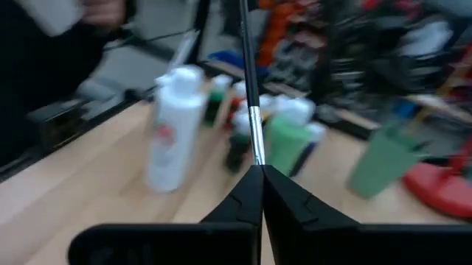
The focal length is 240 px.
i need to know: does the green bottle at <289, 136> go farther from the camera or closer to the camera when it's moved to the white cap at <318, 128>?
farther
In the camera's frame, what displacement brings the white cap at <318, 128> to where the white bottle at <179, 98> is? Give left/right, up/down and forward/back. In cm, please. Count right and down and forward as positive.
-19.3, -2.8, -14.3
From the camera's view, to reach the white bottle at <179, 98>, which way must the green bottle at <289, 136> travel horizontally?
left
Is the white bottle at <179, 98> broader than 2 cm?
Yes.
